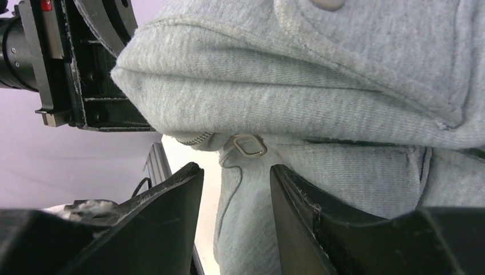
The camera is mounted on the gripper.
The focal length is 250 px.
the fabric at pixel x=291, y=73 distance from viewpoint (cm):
10.0
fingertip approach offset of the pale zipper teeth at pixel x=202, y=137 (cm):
1.2
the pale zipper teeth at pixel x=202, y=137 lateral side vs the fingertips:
left
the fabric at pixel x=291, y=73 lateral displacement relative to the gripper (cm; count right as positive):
+2.4
